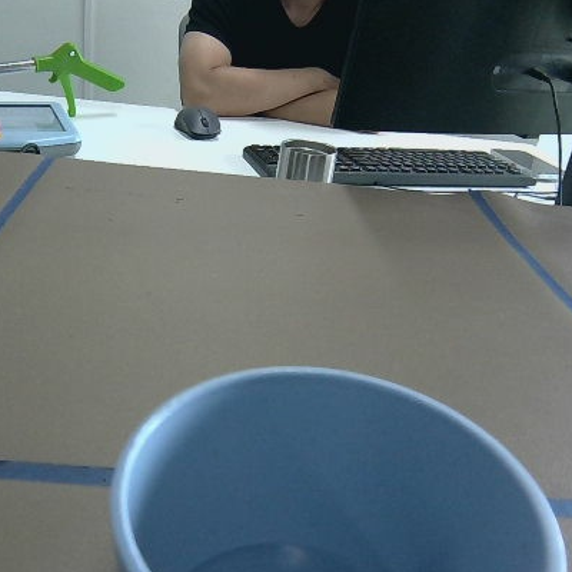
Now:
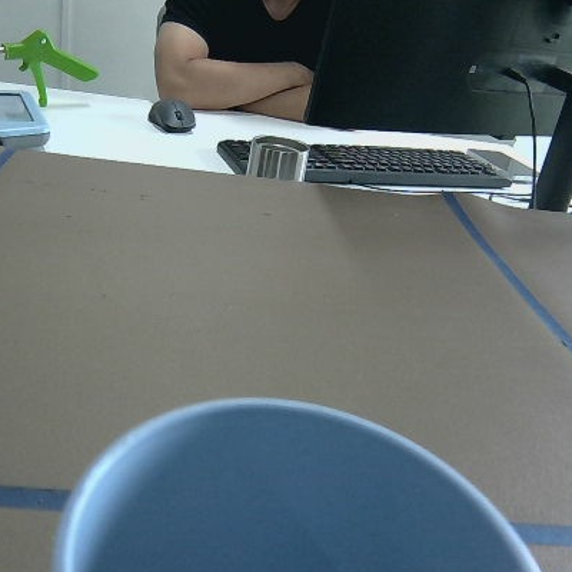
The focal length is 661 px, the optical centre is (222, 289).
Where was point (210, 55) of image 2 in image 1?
[233, 62]
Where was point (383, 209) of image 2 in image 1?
[412, 208]
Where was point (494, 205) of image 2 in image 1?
[520, 202]
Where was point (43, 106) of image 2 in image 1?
[73, 116]
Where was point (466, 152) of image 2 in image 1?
[490, 152]
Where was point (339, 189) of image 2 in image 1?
[367, 190]
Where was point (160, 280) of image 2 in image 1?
[201, 278]
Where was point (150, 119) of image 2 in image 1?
[177, 126]
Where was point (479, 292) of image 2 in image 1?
[509, 285]
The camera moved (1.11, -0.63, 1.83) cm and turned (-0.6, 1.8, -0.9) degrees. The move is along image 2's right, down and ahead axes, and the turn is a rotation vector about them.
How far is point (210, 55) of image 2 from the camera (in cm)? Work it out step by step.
Match in image 1: (233, 62)
Lens distortion: small
Corrected for the turn = (233, 62) rotated by (0.6, -1.8, 0.9) degrees = (216, 54)
Parallax in x = 216 - 210 = 6 px, too small to triangulate
Depth by eye ≈ 127.7 cm
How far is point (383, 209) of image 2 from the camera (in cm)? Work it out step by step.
Match in image 1: (412, 208)
Lens distortion: small
Corrected for the turn = (412, 208) rotated by (0.6, -1.8, 0.9) degrees = (391, 204)
Parallax in x = 391 - 383 = 8 px, too small to triangulate
Depth by eye ≈ 57.6 cm
